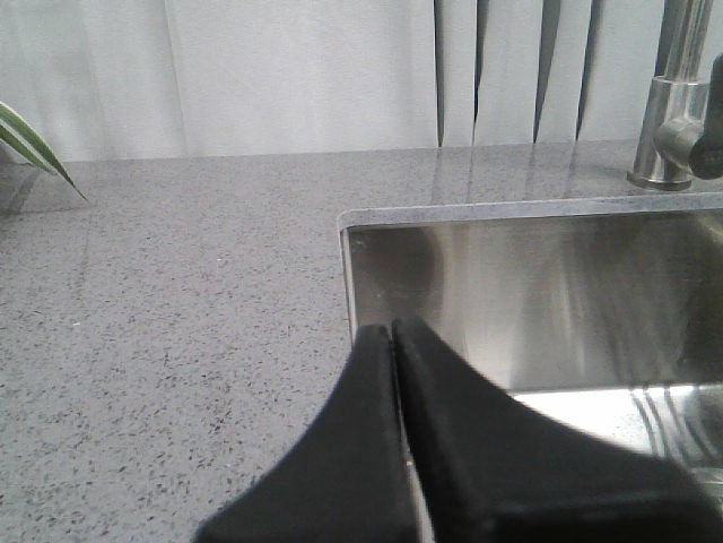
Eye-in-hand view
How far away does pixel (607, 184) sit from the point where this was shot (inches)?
20.0
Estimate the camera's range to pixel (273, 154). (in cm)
60.6
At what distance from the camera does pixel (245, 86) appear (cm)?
57.2
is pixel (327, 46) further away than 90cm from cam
No
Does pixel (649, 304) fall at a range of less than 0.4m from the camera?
No
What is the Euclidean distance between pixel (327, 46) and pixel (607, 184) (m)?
0.298
